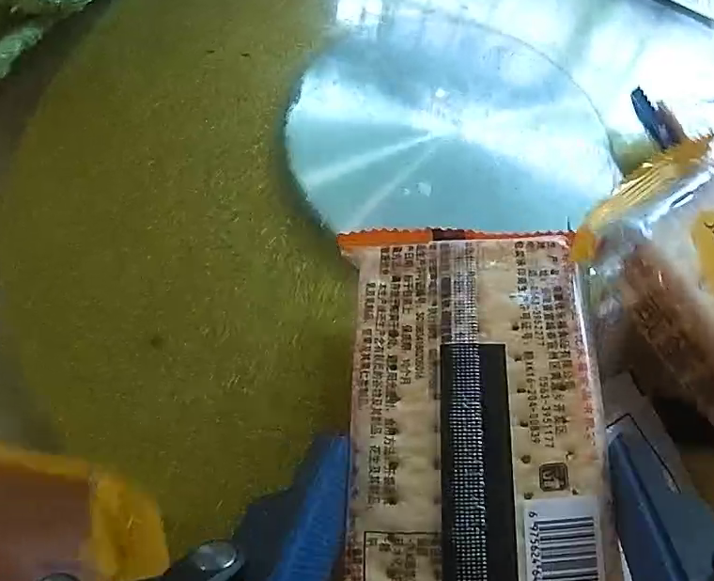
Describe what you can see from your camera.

A clear-wrapped packet with printed text sits between my gripper's two fingers. Behind it is a shiny, silvery round surface, with a large olive-yellow area to the left. Other wrapped items are partly visible at the right and in the lower left corner.

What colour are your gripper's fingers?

Dark blue.

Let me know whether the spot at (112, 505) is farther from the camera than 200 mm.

no

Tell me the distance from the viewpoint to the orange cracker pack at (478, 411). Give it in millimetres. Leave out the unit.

116

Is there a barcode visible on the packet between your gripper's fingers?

Yes, part of a barcode shows near the bottom of the packet.

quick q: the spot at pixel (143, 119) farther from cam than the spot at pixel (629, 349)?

yes

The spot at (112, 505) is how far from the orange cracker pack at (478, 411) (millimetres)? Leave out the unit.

76

